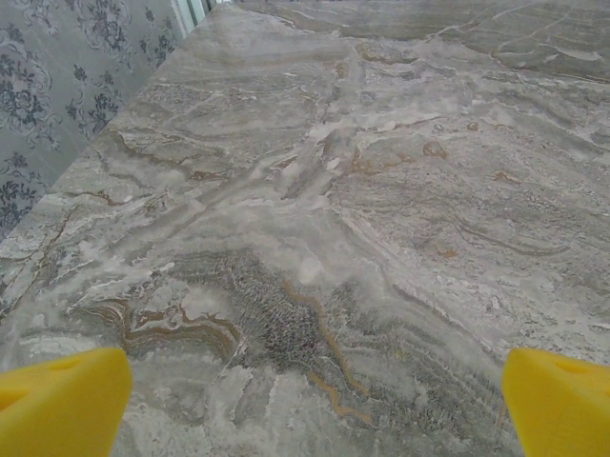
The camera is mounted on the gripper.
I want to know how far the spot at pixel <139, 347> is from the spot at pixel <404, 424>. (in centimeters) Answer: Straight line: 11.5 cm.
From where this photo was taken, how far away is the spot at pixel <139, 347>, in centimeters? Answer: About 16.5 cm.
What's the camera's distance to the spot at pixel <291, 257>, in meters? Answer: I'd say 0.186 m.
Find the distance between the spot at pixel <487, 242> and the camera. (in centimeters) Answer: Its depth is about 18.0 cm.
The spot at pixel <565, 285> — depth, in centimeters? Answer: 16.2 cm.
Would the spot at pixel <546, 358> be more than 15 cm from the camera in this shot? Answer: Nope.
